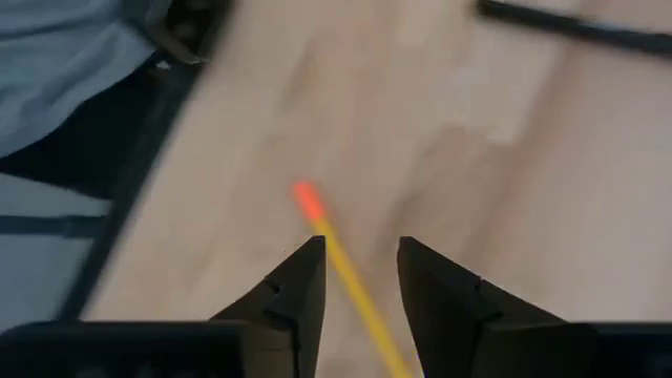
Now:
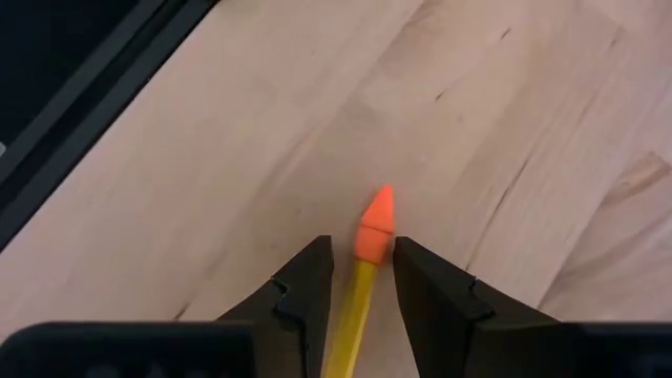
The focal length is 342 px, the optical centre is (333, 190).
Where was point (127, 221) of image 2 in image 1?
[177, 219]
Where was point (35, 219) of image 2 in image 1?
[139, 227]
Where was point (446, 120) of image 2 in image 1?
[320, 135]
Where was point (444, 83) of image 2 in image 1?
[316, 115]
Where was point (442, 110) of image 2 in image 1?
[317, 130]
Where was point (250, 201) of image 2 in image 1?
[230, 198]
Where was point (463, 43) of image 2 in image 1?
[323, 91]
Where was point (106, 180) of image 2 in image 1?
[164, 202]
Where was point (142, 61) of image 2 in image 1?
[168, 142]
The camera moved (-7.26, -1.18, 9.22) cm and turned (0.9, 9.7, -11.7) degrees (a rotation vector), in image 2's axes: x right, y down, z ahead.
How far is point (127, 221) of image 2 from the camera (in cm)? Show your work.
Same point in image 1: (177, 219)
Lens distortion: small
Corrected for the turn = (177, 219) rotated by (-0.9, -9.7, 11.7) degrees = (97, 186)
Shift in y = 186 - 221 = -35 px
Pixels from centre = 186 - 190 = -4 px
Depth = (focal length * move down - pixels from centre * move ahead) / shift = (342 * (-1.18) - (-4) * 9.22) / (-35) = (-403.56 - (-36.88)) / (-35) = -366.68 / (-35) = 10.5 cm
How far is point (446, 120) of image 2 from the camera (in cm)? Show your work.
Same point in image 1: (320, 135)
Lens distortion: small
Corrected for the turn = (320, 135) rotated by (-0.9, -9.7, 11.7) degrees = (273, 132)
Shift in x = 273 - 446 = -173 px
Pixels from centre = 273 - 333 = -60 px
Depth = (focal length * move right - pixels from centre * move ahead) / shift = (342 * (-7.26) - (-60) * 9.22) / (-173) = (-2482.92 - (-553.2)) / (-173) = -1929.72 / (-173) = 11.2 cm
